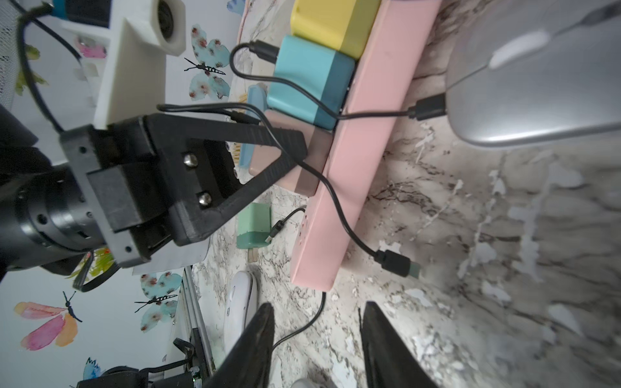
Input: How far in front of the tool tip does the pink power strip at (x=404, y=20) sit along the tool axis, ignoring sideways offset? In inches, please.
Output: The pink power strip at (x=404, y=20) is 3 inches ahead.
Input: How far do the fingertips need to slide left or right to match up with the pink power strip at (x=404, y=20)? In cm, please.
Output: Something like 5 centimeters to the right.
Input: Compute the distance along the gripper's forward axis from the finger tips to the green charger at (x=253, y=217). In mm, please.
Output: 143 millimeters forward.
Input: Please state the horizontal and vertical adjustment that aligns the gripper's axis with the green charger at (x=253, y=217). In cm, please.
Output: To center the green charger at (x=253, y=217) on the tool axis, the gripper moves 7 centimeters to the left and 4 centimeters down.
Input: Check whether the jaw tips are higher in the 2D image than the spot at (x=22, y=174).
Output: No.
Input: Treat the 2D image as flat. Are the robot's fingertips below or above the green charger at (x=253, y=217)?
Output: In the 2D image, the robot's fingertips are below the green charger at (x=253, y=217).
